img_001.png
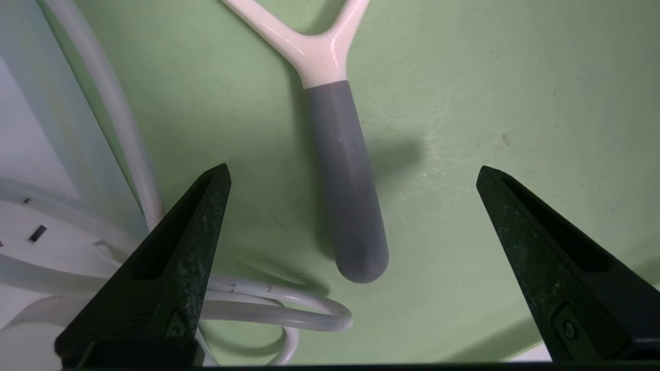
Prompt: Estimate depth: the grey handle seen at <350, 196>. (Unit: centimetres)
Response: 13.2 cm

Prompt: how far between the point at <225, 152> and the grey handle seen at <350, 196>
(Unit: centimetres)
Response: 5.5 cm

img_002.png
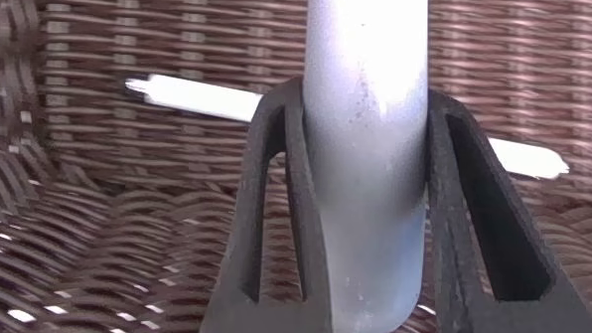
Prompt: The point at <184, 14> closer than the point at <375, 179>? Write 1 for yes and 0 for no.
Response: 0

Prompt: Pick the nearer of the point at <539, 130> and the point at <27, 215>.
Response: The point at <27, 215>

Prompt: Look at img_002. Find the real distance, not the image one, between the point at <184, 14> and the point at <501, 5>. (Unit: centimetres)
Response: 10.4 cm

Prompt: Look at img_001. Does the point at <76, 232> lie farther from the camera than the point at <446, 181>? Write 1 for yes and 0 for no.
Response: 0

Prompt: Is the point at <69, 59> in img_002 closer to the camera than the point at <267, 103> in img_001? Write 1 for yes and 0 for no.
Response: 0

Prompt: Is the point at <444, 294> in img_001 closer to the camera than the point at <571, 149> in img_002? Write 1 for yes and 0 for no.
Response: 1

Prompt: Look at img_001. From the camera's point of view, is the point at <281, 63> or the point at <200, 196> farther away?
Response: The point at <281, 63>

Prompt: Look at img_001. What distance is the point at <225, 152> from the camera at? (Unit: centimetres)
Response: 13.8 cm

